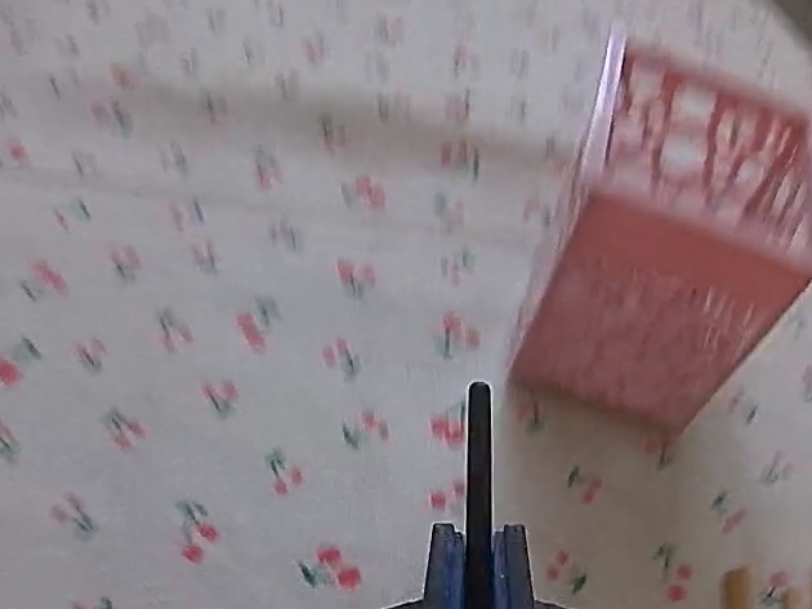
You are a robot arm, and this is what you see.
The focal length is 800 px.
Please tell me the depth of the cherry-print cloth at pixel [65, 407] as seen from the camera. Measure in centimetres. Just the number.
23.2
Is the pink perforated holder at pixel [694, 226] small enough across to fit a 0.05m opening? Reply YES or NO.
NO
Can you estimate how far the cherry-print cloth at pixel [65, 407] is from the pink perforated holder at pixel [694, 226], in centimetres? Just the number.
20.1
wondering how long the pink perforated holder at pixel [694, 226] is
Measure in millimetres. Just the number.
123
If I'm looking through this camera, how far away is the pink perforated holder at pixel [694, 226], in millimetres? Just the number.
214
